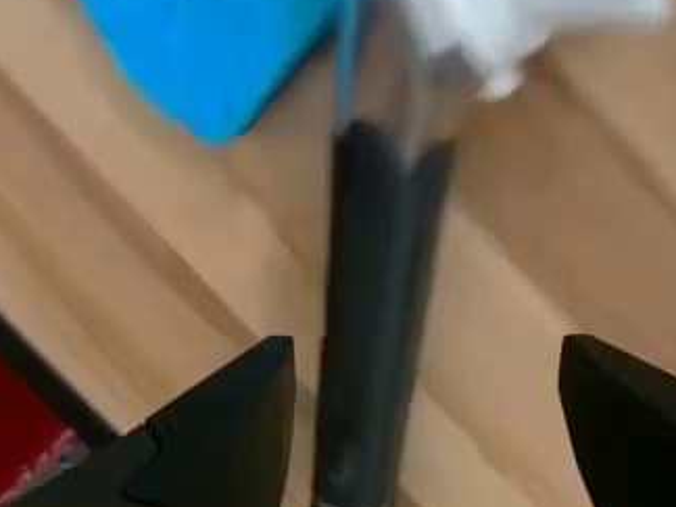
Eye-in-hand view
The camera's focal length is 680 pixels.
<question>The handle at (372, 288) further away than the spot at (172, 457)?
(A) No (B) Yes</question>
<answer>B</answer>
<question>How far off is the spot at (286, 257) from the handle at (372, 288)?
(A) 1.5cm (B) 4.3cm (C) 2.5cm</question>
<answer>B</answer>
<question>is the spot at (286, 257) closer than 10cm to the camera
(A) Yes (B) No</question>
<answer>B</answer>
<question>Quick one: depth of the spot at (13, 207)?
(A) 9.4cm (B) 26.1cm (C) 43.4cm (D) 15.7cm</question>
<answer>B</answer>
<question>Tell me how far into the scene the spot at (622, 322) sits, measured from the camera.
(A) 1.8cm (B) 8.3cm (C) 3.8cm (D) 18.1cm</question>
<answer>D</answer>
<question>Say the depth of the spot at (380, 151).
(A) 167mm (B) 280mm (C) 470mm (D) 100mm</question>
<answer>A</answer>
